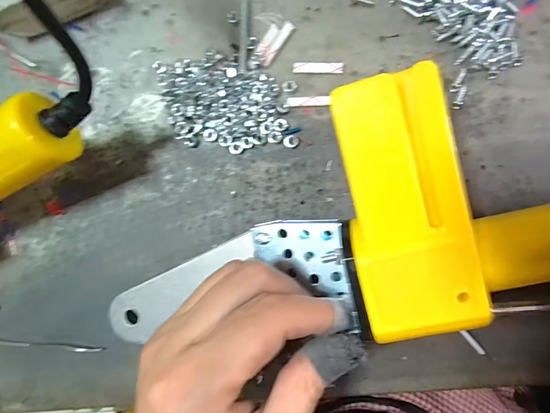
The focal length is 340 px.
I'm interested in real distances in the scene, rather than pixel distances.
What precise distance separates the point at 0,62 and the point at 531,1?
12.14 inches

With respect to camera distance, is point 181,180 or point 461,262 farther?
point 181,180

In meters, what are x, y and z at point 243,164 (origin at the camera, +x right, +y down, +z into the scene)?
(-0.017, -0.024, 0.199)

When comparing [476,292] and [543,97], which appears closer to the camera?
[476,292]

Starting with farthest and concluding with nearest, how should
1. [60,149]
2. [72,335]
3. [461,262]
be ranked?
[72,335]
[60,149]
[461,262]

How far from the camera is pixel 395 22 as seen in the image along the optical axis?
0.610 ft

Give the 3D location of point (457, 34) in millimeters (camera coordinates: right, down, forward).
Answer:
(98, -93, 176)

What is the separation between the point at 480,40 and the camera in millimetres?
173

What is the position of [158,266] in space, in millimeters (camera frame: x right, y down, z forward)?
(-69, 35, 210)

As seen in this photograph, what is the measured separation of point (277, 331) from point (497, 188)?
0.462ft

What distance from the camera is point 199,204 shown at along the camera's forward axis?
0.203m

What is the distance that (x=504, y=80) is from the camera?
17.6cm

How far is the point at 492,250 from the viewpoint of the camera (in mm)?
133

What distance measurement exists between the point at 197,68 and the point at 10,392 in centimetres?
22.2

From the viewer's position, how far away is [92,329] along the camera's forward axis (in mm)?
213

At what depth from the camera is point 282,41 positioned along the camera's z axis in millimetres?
195

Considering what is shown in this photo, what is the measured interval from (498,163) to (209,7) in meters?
0.187

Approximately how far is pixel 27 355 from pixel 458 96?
0.290 meters

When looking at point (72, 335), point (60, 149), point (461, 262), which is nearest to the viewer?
point (461, 262)

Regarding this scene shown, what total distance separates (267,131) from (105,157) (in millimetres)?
99

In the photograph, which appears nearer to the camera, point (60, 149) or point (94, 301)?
point (60, 149)

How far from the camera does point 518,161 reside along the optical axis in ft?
0.571

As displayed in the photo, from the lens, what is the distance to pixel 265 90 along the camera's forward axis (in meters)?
0.194
